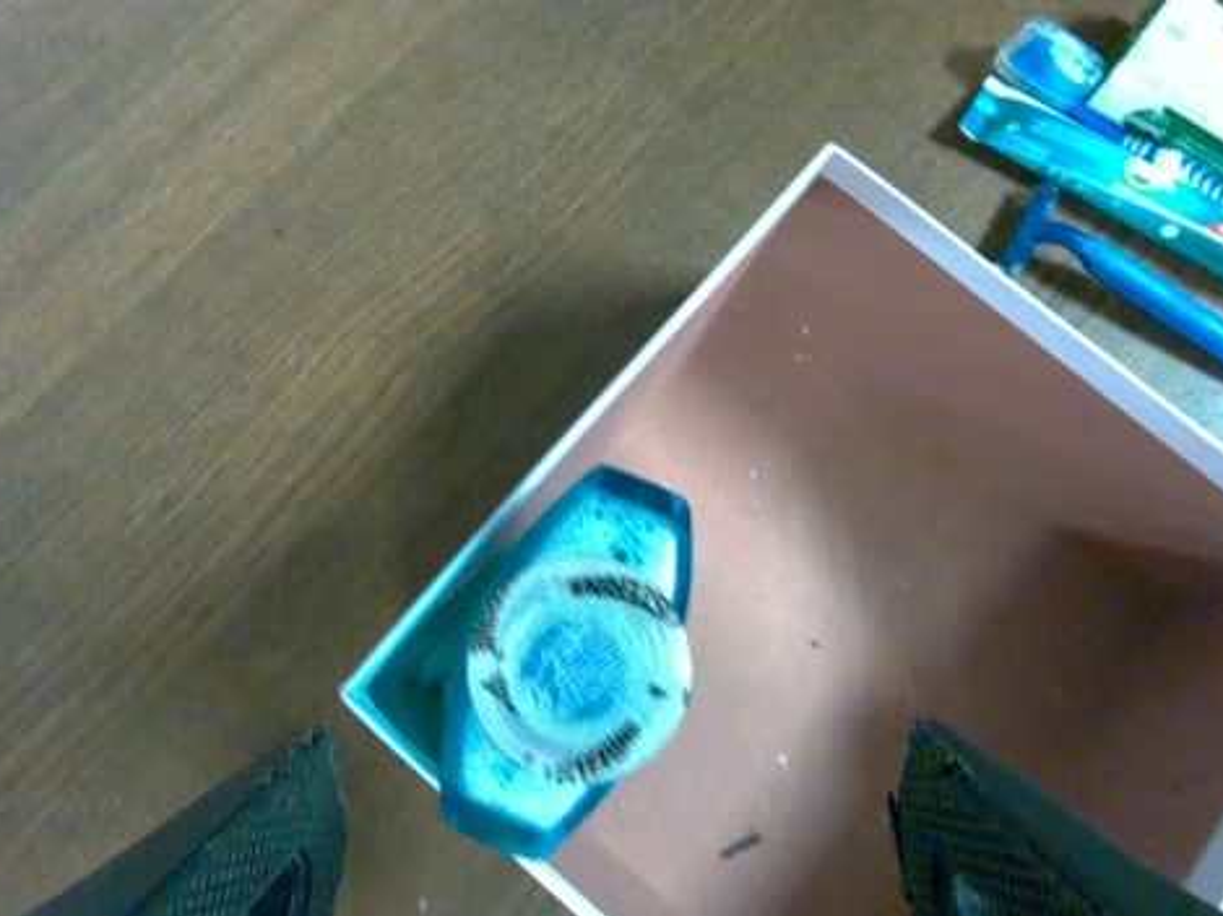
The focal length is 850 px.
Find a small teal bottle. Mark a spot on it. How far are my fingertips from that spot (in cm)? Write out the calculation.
Where the fingertips would meet: pixel (618, 769), depth ≈ 9.5 cm
Small teal bottle: pixel (568, 680), depth ≈ 11.7 cm
Forward = object depth − fingertip depth = 11.7 − 9.5 = 2.2 cm
Right of the fingertips ≈ -0.7 cm
Down from the fingertips ≈ -0.5 cm
Distance = √(forward² + right² + down²) = √(2.2² + (-0.7)² + (-0.5)²) = 2.4 cm
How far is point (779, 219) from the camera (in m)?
0.236
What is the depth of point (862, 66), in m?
0.344
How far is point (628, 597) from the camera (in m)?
0.119
